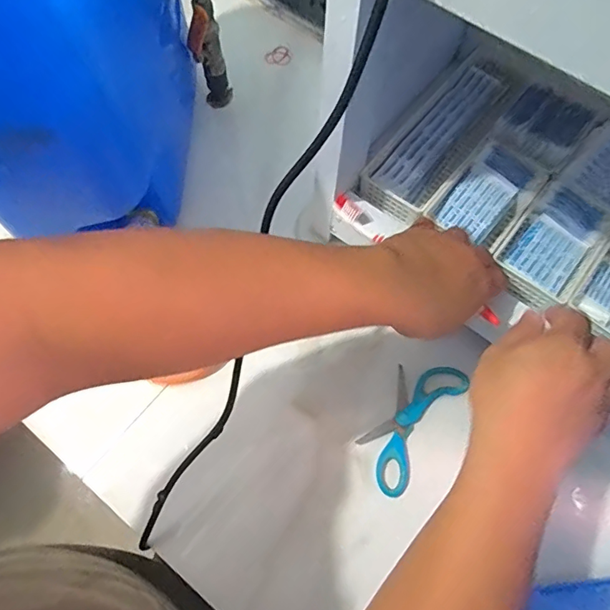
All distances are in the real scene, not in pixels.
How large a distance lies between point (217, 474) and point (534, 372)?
30.7 cm

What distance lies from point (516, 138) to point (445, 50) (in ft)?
0.46

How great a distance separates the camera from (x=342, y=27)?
1.014ft

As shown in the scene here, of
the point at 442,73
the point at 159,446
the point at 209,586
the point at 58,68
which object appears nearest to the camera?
the point at 58,68

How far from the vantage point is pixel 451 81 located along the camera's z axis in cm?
54.5

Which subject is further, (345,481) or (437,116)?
(437,116)

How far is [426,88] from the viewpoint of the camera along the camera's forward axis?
53.7cm

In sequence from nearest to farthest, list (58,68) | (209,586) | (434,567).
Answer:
(434,567), (58,68), (209,586)

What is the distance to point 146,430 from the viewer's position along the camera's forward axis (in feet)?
1.59

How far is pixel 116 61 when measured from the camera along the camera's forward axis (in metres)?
0.37

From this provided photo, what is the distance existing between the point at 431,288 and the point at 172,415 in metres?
0.29

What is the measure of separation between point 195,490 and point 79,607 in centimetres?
15.4

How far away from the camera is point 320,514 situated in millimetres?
454

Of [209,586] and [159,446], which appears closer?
[209,586]

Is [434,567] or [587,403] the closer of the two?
[434,567]

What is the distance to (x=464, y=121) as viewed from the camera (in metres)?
0.54

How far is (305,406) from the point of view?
498 mm

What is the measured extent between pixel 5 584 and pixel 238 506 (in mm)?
199

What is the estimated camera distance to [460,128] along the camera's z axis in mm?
535

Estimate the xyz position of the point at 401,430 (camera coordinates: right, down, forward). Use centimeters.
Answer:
(9.5, 12.4, 48.2)

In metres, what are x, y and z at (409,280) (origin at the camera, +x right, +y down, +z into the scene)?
(0.072, -0.017, 0.334)

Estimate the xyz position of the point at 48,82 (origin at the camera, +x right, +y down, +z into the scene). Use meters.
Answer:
(-0.173, -0.151, 0.331)

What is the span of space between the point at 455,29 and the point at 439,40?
0.02 metres
